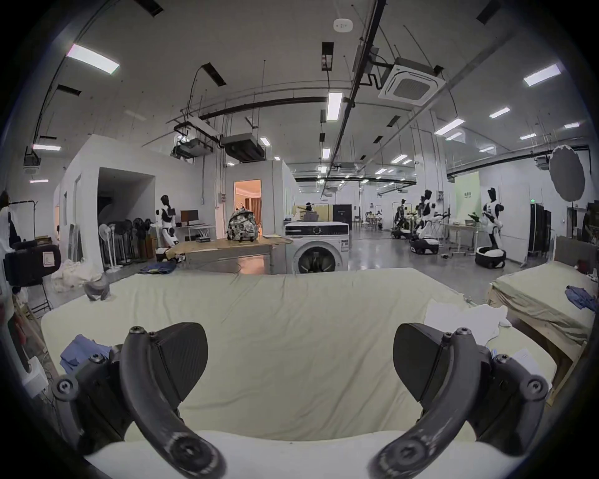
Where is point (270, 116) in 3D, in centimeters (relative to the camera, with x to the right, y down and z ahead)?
(-118.9, -512.8, 615.4)

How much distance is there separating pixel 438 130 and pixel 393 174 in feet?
12.85

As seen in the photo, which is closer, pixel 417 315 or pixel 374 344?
pixel 374 344

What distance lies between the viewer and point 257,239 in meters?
1.50

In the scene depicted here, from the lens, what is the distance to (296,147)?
799.6 centimetres

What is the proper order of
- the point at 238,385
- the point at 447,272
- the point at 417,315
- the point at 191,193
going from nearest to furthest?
the point at 238,385
the point at 417,315
the point at 447,272
the point at 191,193

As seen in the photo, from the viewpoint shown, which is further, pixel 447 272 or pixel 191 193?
pixel 191 193

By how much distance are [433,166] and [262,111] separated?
6851 mm

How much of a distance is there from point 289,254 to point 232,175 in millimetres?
5967

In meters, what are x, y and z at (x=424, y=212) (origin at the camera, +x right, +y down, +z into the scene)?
(3.014, -0.649, 3.562)

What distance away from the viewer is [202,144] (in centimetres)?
486.5

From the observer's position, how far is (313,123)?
6.70 m

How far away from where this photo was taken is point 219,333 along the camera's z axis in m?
0.49

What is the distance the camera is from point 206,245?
1291 millimetres

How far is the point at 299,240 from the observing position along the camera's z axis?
1.59 metres

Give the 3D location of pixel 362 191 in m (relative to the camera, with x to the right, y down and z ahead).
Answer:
(2.935, -2.227, 7.744)

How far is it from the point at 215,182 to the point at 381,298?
654.6 centimetres

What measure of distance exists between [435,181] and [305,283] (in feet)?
22.24

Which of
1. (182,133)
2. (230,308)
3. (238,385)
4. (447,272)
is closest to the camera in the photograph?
(238,385)

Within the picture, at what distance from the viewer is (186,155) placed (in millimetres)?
5069

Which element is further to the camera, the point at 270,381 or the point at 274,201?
the point at 274,201

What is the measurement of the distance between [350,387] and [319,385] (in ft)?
0.23

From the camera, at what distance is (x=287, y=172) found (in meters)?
7.06
